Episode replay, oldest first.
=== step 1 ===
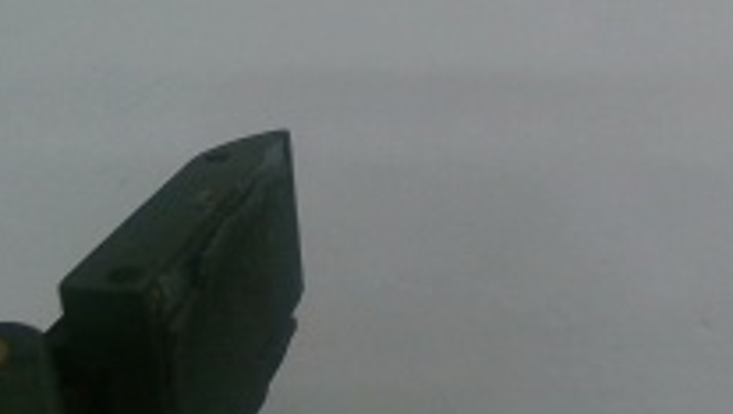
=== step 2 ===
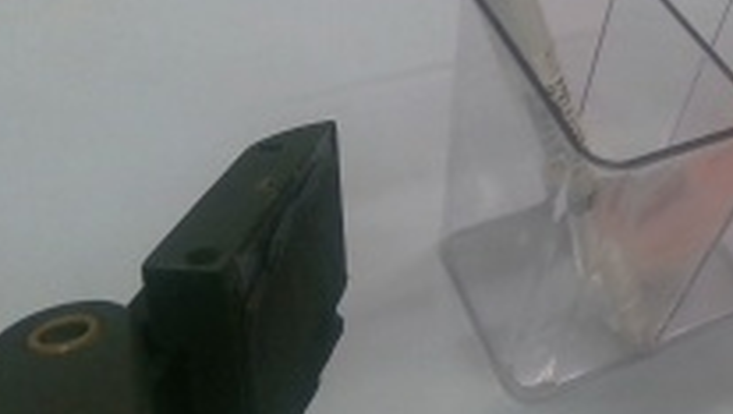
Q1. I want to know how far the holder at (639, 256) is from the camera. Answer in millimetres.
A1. 160

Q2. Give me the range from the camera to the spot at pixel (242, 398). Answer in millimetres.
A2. 75

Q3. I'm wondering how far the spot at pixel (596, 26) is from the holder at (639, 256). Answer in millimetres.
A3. 60

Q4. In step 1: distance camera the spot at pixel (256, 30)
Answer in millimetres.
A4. 183

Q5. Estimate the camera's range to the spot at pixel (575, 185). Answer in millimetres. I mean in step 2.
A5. 138

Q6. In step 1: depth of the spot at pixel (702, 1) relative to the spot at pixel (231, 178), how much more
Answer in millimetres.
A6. 95

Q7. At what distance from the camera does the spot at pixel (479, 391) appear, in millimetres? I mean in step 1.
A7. 134

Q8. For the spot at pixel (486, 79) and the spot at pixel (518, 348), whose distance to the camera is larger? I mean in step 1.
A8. spot at pixel (486, 79)

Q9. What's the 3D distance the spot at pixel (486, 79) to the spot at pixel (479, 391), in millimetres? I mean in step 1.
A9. 72

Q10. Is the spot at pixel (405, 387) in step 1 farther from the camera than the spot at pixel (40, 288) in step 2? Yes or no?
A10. No.

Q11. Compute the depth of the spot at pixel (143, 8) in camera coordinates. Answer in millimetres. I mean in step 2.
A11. 305

